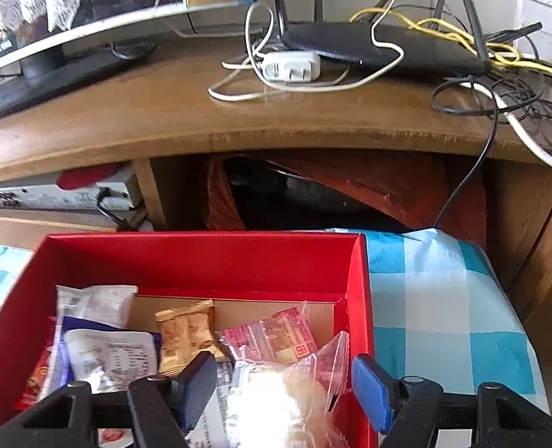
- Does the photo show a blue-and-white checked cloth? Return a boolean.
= true
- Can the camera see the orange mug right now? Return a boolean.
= false
